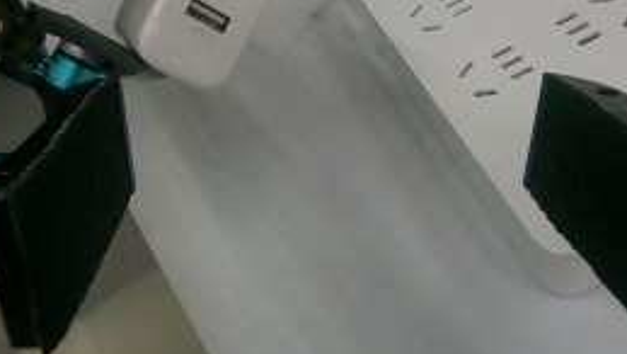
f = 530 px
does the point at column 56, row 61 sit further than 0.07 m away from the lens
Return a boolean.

true

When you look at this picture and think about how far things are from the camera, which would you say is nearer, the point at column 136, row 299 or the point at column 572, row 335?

point at column 572, row 335

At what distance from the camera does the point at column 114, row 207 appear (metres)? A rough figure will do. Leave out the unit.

0.10

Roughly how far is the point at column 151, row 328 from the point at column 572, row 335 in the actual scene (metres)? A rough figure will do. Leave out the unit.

0.27

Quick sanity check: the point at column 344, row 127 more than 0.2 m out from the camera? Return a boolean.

true

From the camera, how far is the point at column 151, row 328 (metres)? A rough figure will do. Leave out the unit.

0.36

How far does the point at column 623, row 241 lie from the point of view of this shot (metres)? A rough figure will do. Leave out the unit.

0.08

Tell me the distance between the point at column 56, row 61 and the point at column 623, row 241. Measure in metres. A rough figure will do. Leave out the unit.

0.15

